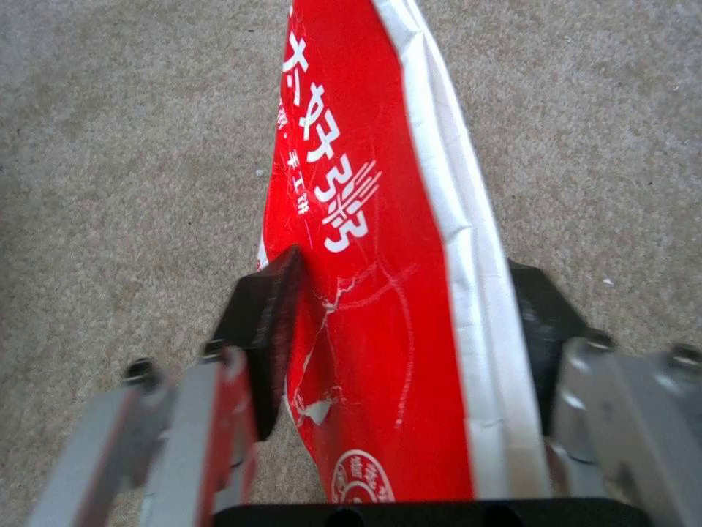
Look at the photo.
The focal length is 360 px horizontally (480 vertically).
1. Which one is deeper in the image, the spot at pixel <248, 86> or the spot at pixel <632, 140>?
the spot at pixel <248, 86>
2. Check: the spot at pixel <652, 269> nearer than 38cm to camera?
yes
3. Looking at this photo, what's the depth of the spot at pixel <248, 180>, in centimeters? A rough figure will do.
20cm
